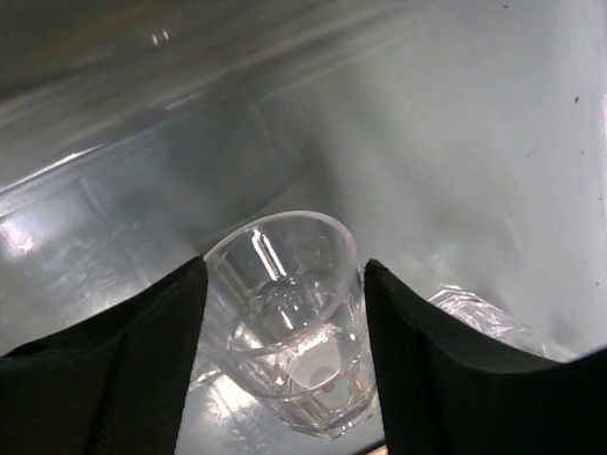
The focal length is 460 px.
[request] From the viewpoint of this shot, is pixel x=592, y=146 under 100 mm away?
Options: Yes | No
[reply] No
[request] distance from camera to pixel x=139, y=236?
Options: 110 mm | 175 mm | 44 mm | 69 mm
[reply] 175 mm
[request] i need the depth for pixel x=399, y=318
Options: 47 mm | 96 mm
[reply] 96 mm
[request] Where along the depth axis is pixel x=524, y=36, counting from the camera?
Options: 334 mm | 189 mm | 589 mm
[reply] 189 mm
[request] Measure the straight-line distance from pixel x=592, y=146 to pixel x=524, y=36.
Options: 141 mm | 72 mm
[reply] 72 mm
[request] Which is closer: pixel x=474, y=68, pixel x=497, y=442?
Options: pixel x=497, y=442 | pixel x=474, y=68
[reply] pixel x=497, y=442
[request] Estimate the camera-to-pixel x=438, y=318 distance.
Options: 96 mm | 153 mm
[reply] 96 mm
